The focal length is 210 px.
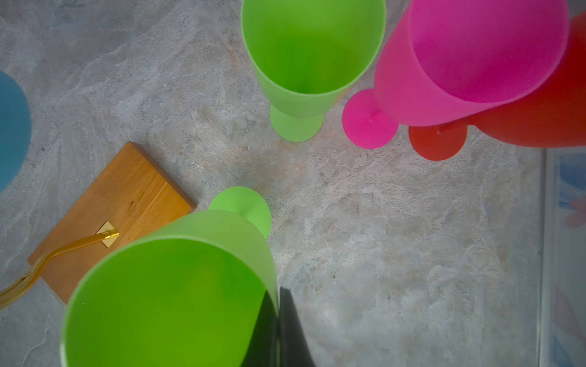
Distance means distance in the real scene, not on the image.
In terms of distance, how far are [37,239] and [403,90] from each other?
49.1 centimetres

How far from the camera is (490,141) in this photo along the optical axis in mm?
271

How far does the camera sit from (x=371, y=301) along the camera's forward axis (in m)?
0.28

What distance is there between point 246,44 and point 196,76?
0.677 ft

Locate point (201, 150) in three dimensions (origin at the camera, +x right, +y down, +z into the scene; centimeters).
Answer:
(-10.6, -4.4, 29.0)

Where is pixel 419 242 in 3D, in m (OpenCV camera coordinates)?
(0.193, 0.075, 0.277)

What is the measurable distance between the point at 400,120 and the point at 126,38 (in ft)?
1.22

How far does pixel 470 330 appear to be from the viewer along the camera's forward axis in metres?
0.28

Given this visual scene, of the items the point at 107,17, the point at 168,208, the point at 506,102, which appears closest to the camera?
the point at 506,102

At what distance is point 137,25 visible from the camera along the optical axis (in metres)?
0.29

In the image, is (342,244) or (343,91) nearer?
(343,91)

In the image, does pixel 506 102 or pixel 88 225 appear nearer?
pixel 506 102

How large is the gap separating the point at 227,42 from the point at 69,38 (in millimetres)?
232

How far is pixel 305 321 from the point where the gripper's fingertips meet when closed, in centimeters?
23.5

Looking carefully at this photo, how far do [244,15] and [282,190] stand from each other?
0.643 ft

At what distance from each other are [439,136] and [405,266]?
169 millimetres

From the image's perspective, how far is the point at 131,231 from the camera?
0.28 metres

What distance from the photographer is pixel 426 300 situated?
0.28 metres

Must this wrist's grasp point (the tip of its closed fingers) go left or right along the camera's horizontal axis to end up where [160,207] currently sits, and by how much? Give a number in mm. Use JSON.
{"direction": "left", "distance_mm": 153}

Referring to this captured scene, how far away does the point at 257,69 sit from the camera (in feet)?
0.39

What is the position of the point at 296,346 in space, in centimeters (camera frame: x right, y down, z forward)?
(0.6, 4.6, 6.2)

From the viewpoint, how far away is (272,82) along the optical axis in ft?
0.39

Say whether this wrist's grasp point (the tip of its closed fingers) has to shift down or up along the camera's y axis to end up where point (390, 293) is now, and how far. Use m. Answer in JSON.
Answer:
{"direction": "down", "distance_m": 0.089}

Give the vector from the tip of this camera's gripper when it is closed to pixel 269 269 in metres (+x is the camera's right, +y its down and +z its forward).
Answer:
(-0.003, -0.012, 0.003)

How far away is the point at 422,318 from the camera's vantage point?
278 mm

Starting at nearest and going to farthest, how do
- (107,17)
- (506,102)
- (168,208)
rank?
(506,102)
(168,208)
(107,17)
